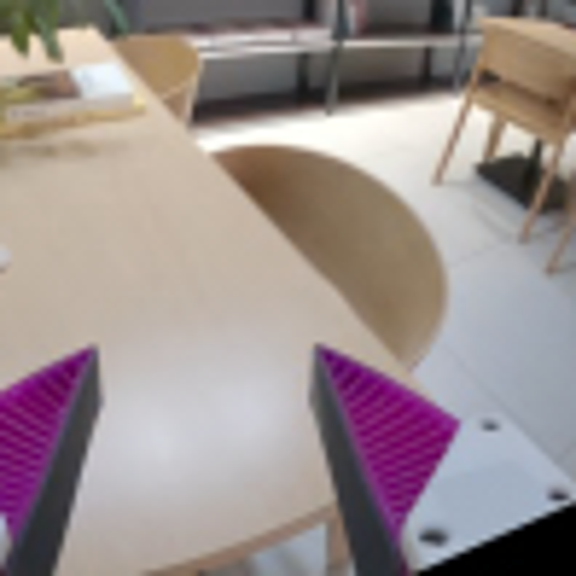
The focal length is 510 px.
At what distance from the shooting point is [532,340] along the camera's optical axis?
1460 mm

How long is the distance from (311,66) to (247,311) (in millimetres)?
2656

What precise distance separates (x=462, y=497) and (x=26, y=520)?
0.08m

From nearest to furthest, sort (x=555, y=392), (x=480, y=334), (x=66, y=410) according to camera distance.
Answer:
(x=66, y=410) < (x=555, y=392) < (x=480, y=334)

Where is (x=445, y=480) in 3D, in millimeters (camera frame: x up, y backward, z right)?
(-41, -96, 33)

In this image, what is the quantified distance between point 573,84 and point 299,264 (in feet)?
5.27

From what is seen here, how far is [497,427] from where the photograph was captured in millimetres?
113

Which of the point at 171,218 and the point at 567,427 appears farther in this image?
the point at 567,427

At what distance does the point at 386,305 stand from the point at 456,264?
1.21 meters

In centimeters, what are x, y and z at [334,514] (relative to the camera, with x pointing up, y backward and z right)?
(-16.4, -33.6, 3.9)

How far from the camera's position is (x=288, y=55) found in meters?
2.63

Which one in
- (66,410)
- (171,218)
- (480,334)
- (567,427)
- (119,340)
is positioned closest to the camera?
(66,410)

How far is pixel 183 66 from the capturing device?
110.0 centimetres

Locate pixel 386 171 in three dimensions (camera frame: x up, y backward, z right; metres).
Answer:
(0.499, -2.214, 0.451)

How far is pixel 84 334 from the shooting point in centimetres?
39.3

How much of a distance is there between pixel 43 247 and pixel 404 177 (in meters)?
1.93

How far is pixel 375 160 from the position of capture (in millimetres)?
2281

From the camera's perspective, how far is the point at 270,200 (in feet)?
2.49

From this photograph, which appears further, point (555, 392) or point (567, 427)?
point (555, 392)

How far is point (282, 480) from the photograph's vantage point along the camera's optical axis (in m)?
0.33

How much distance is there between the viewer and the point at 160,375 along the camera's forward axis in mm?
377

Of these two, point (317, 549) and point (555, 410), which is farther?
point (555, 410)

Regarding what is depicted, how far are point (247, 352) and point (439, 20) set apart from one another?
325.9cm
